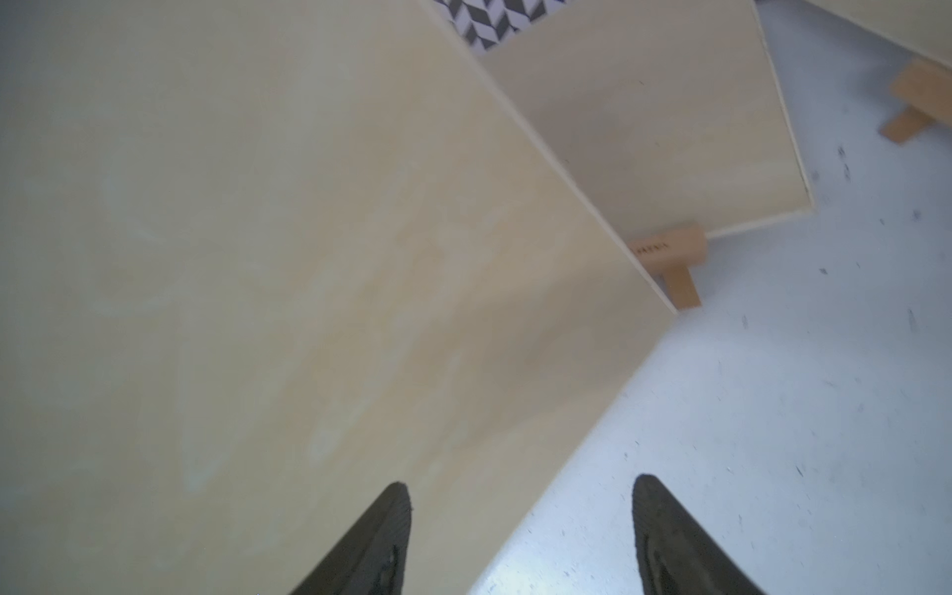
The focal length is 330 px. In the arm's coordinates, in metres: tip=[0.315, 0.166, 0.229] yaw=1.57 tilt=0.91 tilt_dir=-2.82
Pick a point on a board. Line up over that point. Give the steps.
Board: pixel (652, 63)
Where the gripper would land: (593, 467)
Gap right in the picture ≈ 0.093 m
Gap up in the picture ≈ 0.316 m
Picture right, in the arm's axes = (cos(yaw), sin(yaw)) = (cos(1.57), sin(1.57)) = (0.001, 1.000)
Picture up, in the arm's axes = (-sin(yaw), cos(yaw)) = (-1.000, 0.001)
Move = gap right × picture right + gap up × picture up = 0.093 × (0.001, 1.000) + 0.316 × (-1.000, 0.001) = (-0.316, 0.093) m
New position = tip + move = (0.315, 0.166) + (-0.316, 0.093) = (-0.001, 0.259) m
Length of the move = √((-0.316)² + 0.093²) = 0.329 m
Lined up before moving (within 0.02 m)? 0.329 ≥ 0.02, so no
